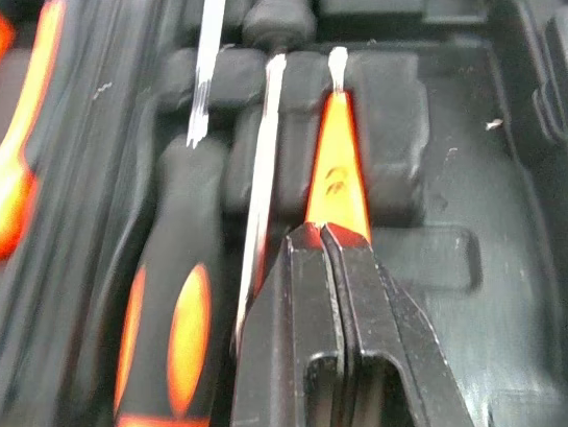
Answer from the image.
**What's the depth to the slim orange screwdriver at <336, 168>?**
~11.2 centimeters

**Tell me the distance from the viewpoint to point <461, 31>.**
~14.0 centimeters

**Please identify which of point <399, 81> and point <521, 405> is nearest the camera.**
point <521, 405>

**depth from camera for point <391, 292>**
~6.8 centimeters

**How far from the camera would you say point <266, 196> is?**
~11.3 centimeters

**Length of the straight line joining the slim orange screwdriver at <336, 168> and point <361, 406>?**
~6.5 centimeters

**how far away is point <361, 406> from the camera in this shot**
~6.2 centimeters

